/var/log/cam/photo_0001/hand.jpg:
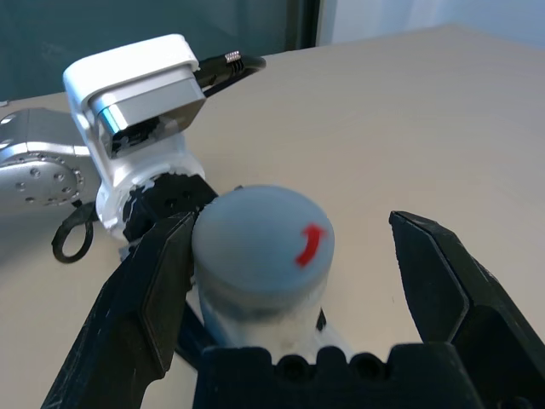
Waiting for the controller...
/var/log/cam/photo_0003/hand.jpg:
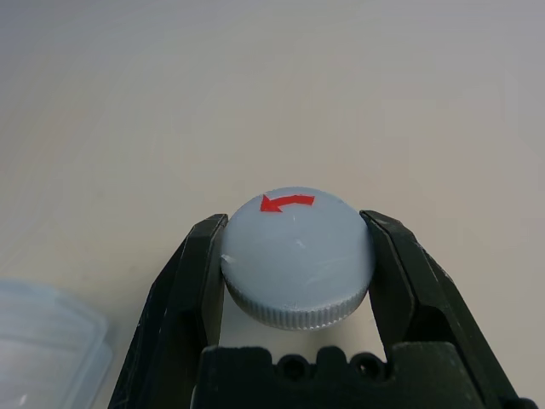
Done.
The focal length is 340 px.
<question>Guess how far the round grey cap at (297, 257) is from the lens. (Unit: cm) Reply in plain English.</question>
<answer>Estimated at 10.4 cm.</answer>
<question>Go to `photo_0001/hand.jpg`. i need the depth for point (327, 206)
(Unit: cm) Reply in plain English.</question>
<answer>I'd say 41.9 cm.</answer>
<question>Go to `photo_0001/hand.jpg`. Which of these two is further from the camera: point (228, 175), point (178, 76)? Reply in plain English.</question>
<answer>Farther: point (228, 175)</answer>
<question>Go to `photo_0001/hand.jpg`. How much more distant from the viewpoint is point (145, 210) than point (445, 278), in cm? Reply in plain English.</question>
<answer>Roughly 7.7 cm.</answer>
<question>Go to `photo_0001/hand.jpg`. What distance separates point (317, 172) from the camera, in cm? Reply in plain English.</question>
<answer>Point (317, 172) sits about 46.7 cm away.</answer>
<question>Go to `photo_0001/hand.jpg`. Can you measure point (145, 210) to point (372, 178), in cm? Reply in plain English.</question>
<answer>Looks like 36.3 cm.</answer>
